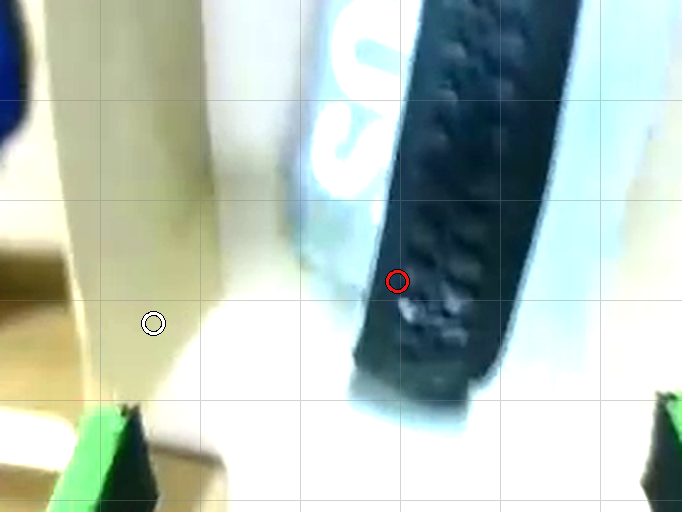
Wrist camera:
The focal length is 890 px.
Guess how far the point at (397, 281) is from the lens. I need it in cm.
15.8
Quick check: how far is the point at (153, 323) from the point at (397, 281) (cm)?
8.1
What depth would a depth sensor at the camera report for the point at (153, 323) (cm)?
21.6
